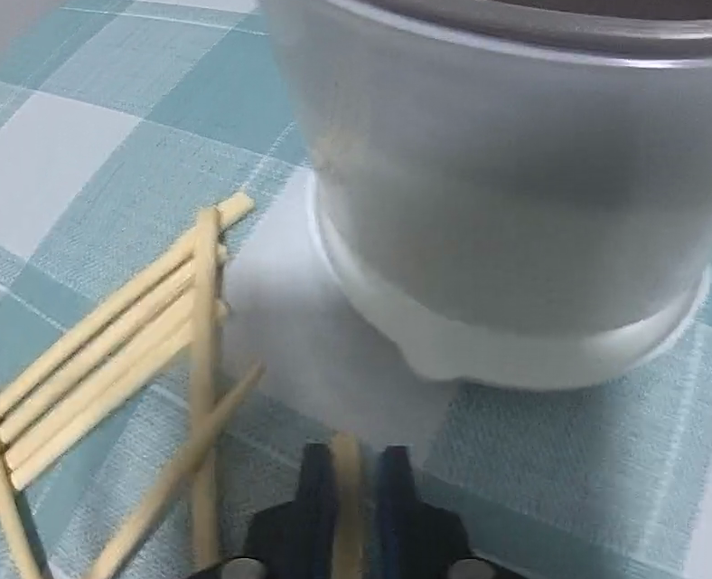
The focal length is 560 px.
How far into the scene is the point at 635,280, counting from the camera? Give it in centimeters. Approximately 9.2 cm
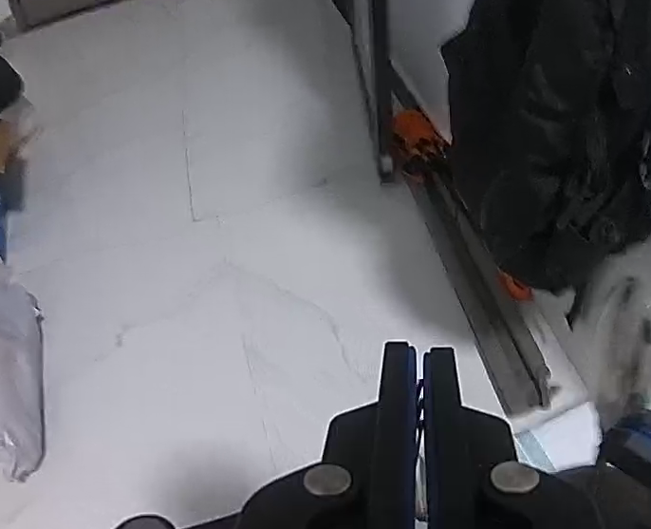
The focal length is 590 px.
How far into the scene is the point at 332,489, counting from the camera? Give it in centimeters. Approximately 8.3 cm
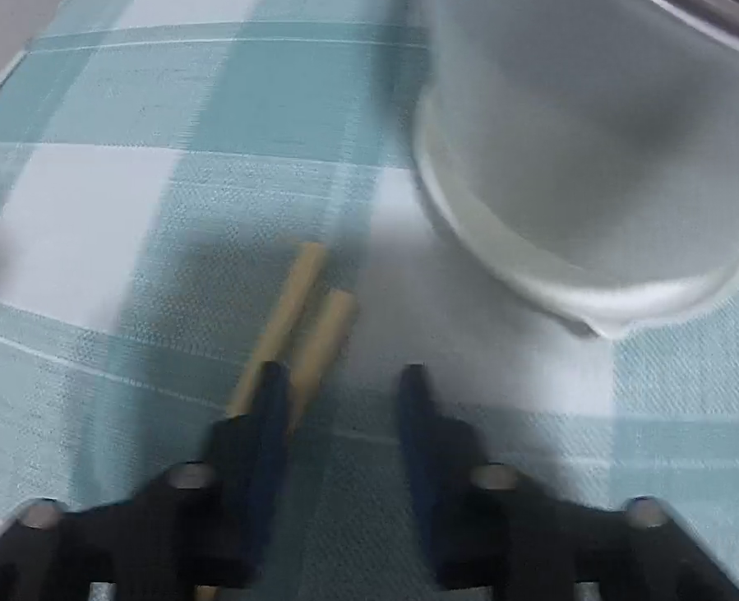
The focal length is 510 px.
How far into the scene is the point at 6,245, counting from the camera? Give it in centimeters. Approximately 15.0 cm
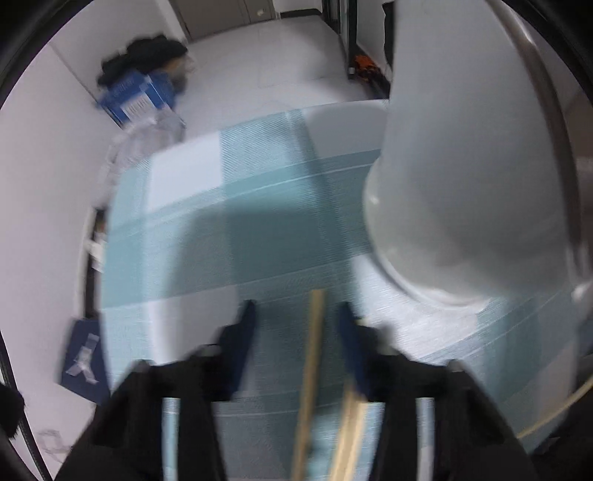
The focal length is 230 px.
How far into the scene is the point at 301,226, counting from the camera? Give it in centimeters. Approximately 15.6 cm
